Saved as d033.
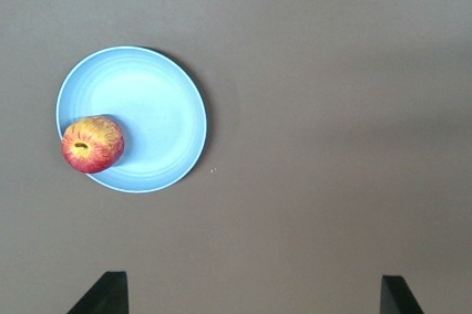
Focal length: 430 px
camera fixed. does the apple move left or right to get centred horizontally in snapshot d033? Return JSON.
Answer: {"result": "right"}
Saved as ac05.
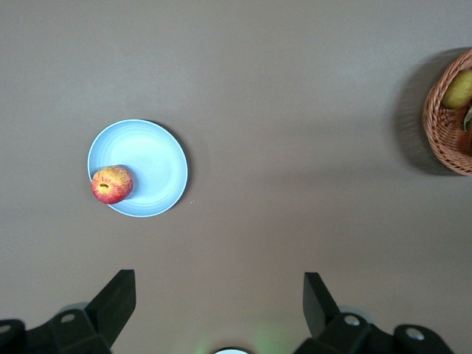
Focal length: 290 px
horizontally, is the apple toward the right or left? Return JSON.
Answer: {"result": "left"}
